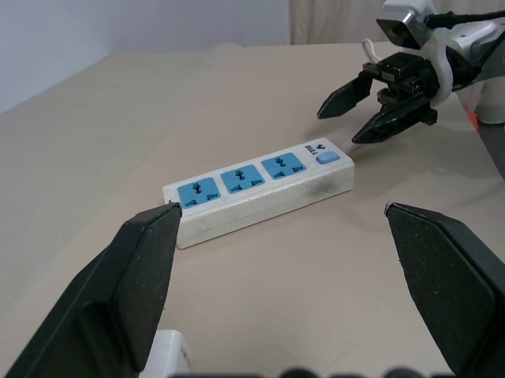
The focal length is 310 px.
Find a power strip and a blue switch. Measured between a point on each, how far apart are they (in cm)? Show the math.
Power strip: at (225, 200), depth ≈ 27.3 cm
Blue switch: at (328, 157), depth ≈ 29.7 cm
Difference across the image ≈ 10.5 cm
Depth difference = 29.7 - 27.3 = 2.4 cm
Straight-line distance = sqrt(difference across the image^2 + depth difference^2) = sqrt(10.5^2 + 2.4^2) = 10.8 cm
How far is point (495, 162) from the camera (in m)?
0.325
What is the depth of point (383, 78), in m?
0.321
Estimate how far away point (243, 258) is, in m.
0.265
